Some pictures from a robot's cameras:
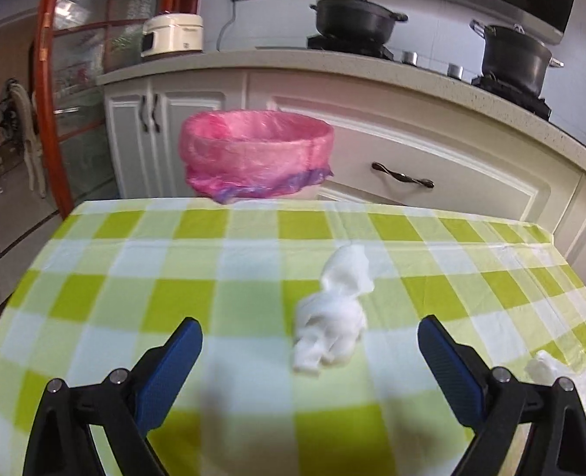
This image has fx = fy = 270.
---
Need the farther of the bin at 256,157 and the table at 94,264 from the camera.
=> The bin.
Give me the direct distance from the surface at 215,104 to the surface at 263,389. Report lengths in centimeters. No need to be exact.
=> They're about 65 cm apart.
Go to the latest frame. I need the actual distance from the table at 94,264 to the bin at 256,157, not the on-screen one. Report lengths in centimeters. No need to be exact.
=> About 23 cm, straight-line.
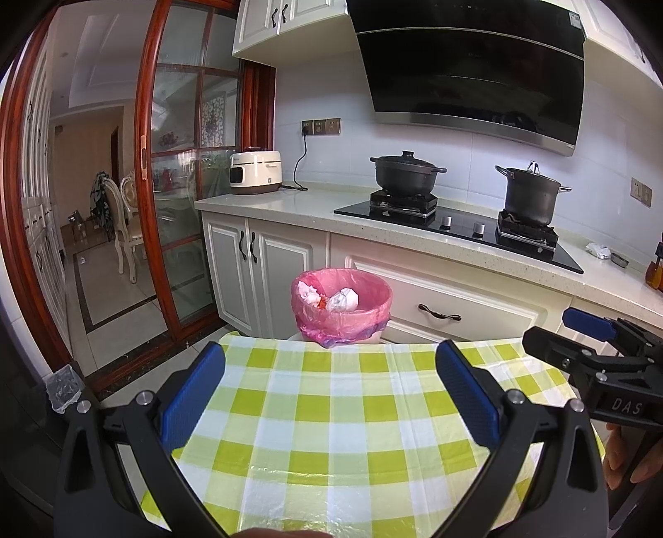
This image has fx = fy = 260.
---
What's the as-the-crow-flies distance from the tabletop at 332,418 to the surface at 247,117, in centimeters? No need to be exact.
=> That's roughly 162 cm.
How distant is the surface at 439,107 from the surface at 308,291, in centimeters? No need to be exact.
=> Straight line: 88 cm.
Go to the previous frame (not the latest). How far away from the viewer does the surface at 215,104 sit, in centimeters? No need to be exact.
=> About 60 cm.
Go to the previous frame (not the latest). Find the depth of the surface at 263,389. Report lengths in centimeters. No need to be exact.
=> 15 cm from the camera.
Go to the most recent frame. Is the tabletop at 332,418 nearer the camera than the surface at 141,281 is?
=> yes
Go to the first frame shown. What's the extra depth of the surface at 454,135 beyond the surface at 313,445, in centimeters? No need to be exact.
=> The surface at 454,135 sits 27 cm further back.
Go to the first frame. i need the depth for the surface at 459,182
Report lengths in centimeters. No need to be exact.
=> Maybe 43 cm.
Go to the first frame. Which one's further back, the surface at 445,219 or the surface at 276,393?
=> It would be the surface at 445,219.
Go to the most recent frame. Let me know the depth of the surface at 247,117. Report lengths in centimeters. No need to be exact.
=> Around 132 cm.
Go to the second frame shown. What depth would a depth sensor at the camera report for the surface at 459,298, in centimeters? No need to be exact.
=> Close to 62 cm.
